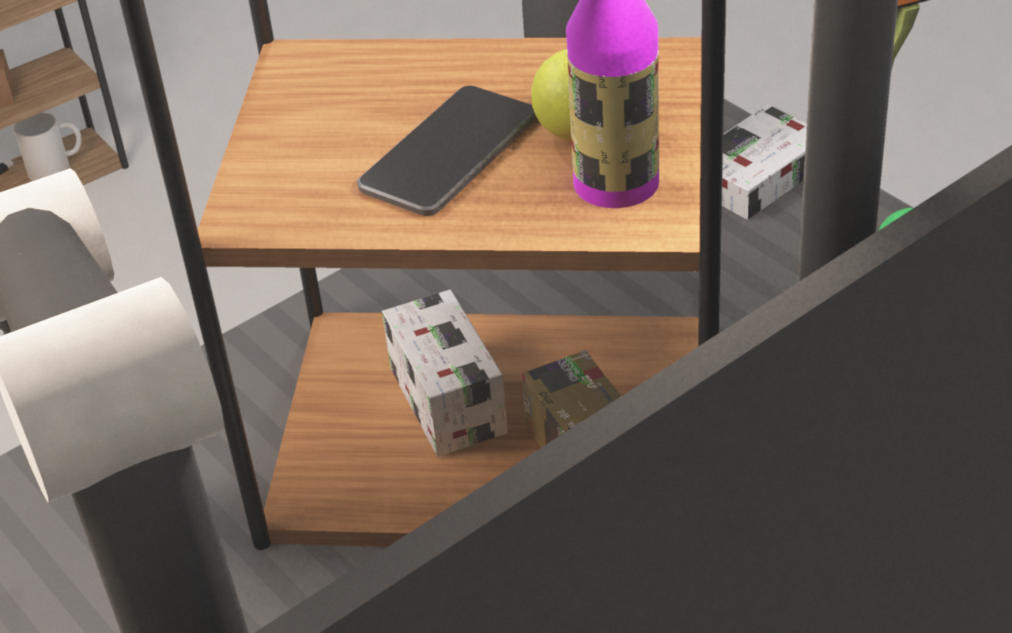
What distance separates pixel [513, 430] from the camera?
1.49 m
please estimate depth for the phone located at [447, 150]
1.28 m
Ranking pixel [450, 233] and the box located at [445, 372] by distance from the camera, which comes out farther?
the box located at [445, 372]
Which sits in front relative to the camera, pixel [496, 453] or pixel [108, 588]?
pixel [108, 588]
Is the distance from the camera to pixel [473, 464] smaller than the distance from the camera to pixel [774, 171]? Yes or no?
yes
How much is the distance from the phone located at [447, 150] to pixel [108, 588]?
0.50 m
